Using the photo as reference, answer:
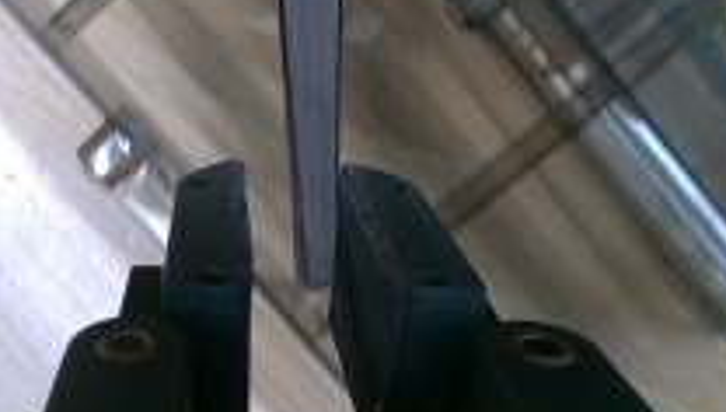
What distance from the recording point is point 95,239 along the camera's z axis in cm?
17.6

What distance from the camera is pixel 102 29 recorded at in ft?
0.558

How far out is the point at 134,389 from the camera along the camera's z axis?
0.062 metres

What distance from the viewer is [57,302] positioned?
176 mm

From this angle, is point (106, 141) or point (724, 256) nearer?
point (106, 141)

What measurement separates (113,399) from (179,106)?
12.3 centimetres

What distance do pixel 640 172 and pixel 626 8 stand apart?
0.039m

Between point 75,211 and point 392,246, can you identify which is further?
point 75,211

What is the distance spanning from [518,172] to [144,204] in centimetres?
8.9

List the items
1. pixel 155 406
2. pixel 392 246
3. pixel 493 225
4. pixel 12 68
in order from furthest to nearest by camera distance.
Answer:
pixel 493 225, pixel 12 68, pixel 392 246, pixel 155 406

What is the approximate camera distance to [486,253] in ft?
0.627

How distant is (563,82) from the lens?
18.8 centimetres

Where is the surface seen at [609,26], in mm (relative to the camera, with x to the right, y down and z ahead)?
(56, -42, 188)

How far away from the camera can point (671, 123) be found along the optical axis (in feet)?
0.635

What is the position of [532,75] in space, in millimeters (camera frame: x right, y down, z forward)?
(38, -31, 187)

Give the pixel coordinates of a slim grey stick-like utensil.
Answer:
[305,47]

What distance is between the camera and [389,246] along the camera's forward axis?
0.084m
